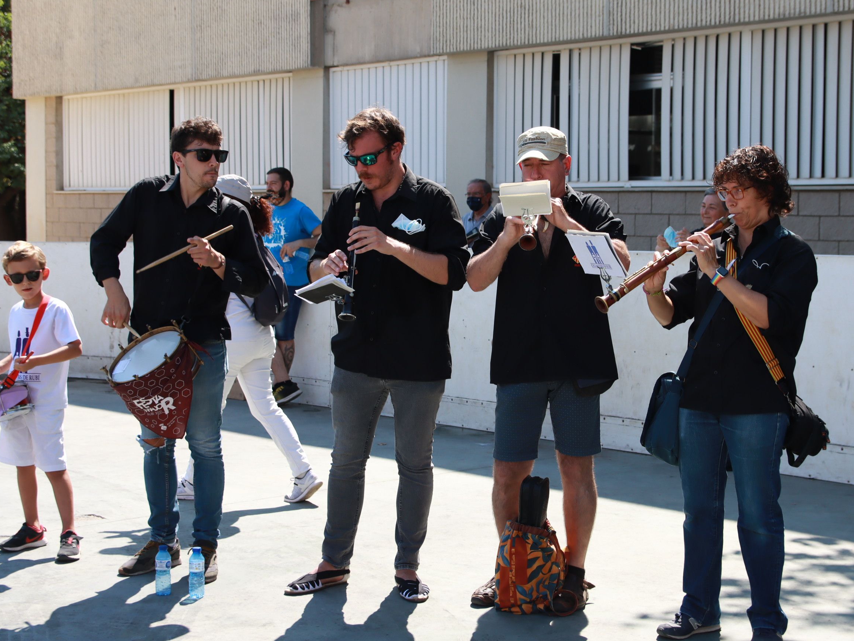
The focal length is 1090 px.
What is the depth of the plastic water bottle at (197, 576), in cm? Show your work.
Endpoints: (197, 546), (196, 600)
Physical size ≈ 24.1 cm
Size in the image = √((197 − 196)² + (600 − 546)²) = 54 px
Distance = focal length × physical size ÷ size in the image = 1090 × 24.1 ÷ 54 = 486.5 cm
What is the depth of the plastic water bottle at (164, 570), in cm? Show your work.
Endpoints: (163, 544), (163, 596)
Physical size ≈ 24.2 cm
Size in the image = 596 − 544 = 52 px
Distance = focal length × physical size ÷ size in the image = 1090 × 24.2 ÷ 52 = 507.3 cm
